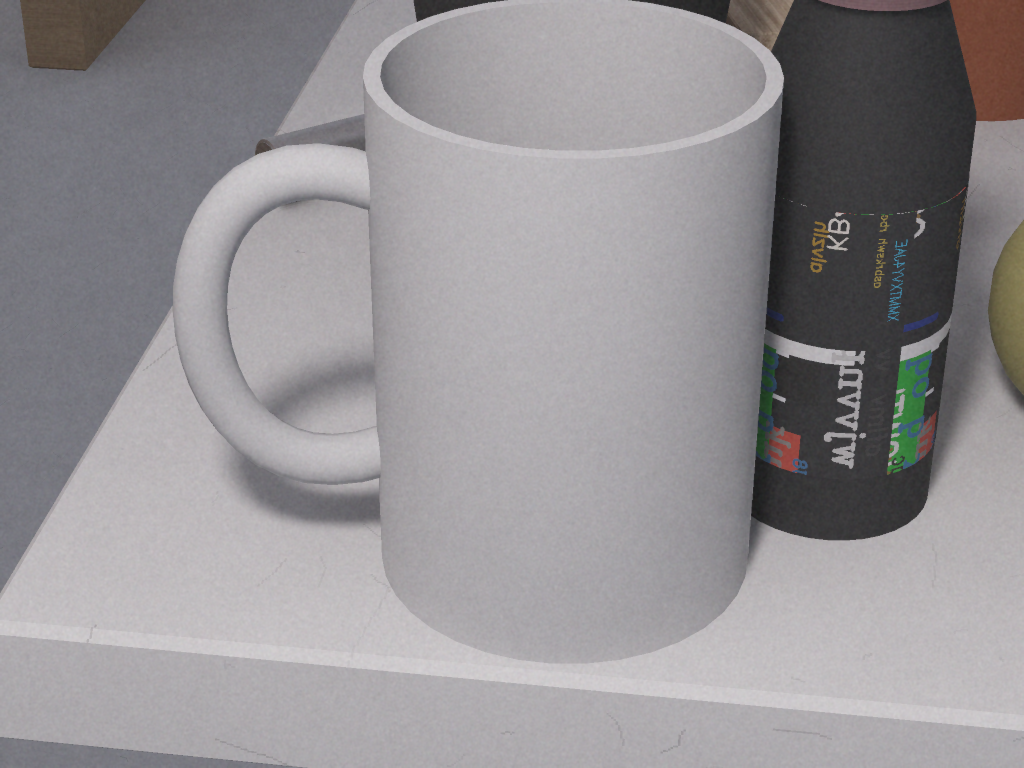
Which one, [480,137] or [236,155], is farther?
[236,155]

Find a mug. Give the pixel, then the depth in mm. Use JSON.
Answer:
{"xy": [537, 318], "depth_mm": 340}

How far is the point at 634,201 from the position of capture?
32.9 cm

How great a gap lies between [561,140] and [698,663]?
0.106 meters

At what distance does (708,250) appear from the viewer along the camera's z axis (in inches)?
13.42

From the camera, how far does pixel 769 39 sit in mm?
535

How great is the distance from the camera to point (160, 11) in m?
2.984

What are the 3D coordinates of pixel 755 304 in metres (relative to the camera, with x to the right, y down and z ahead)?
(0.043, -0.014, 0.360)

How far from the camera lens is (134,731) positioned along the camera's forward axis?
0.396 m

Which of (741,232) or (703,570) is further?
(703,570)

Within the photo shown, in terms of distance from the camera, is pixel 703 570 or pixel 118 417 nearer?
pixel 703 570

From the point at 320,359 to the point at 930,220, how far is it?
0.518 feet

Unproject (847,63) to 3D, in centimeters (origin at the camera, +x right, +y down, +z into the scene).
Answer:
(6.0, -5.8, 36.4)

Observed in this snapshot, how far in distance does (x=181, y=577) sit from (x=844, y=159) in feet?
0.499

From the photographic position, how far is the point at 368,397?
45.9cm

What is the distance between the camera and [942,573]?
1.317ft

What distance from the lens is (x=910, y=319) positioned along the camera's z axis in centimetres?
38.7

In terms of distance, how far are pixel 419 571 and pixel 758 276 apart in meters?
0.085
